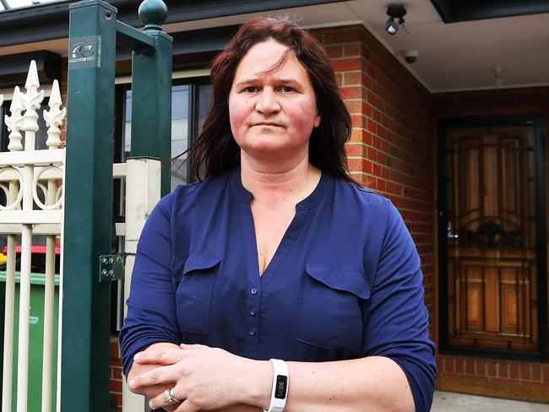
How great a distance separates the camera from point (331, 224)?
146 cm

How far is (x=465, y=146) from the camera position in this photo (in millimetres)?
5449

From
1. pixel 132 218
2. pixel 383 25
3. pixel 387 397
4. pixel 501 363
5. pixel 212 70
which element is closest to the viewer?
pixel 387 397

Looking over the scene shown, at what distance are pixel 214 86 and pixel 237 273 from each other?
0.58 metres

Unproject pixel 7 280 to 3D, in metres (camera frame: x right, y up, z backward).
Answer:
(-1.04, -0.29, -2.12)

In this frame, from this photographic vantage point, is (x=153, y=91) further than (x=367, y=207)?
Yes

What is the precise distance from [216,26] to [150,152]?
2.03m

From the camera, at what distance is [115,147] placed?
4.25 meters

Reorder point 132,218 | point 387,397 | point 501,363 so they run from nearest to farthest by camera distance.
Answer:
1. point 387,397
2. point 132,218
3. point 501,363

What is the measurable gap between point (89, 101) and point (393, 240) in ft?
3.42

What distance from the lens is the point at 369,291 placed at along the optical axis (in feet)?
4.50

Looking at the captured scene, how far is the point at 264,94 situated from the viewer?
144cm

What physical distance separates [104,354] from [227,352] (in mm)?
685

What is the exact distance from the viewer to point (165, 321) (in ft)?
4.65

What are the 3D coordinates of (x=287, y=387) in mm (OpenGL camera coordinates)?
(30, -413, -1244)

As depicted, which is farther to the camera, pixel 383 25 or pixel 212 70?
pixel 383 25

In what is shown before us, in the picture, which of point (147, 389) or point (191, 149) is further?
point (191, 149)

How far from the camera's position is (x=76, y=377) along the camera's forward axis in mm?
1739

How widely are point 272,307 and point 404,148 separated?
3.51 meters

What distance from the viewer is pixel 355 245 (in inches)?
55.5

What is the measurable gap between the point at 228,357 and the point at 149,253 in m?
0.39

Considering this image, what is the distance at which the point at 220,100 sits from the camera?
1.63 meters

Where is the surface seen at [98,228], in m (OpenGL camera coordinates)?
(-0.56, -0.07, -1.76)
